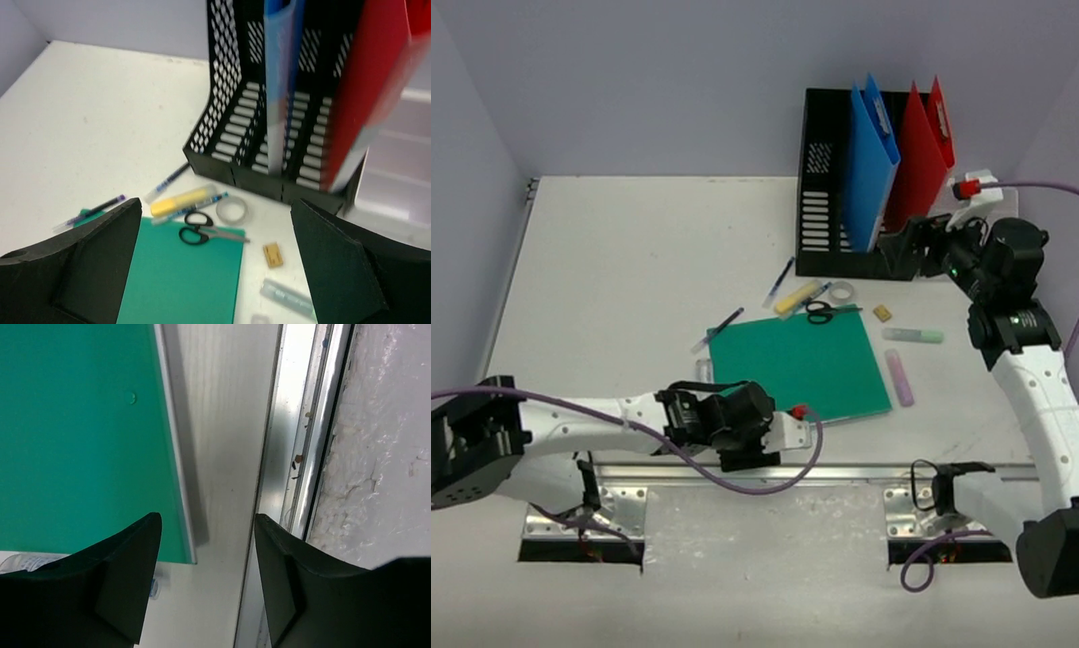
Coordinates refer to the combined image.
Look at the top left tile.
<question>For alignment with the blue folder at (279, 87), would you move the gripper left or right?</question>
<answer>Right.</answer>
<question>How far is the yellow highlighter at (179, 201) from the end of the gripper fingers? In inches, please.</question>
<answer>Approx. 12.6 inches.</answer>
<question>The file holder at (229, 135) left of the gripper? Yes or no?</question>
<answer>No.</answer>
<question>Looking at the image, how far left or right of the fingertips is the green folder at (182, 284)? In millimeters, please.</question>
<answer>Left by 53 millimeters.</answer>
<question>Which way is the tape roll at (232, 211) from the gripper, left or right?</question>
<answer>Right.</answer>
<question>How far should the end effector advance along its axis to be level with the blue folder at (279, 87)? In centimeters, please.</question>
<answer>Approx. 12.8 centimeters.</answer>
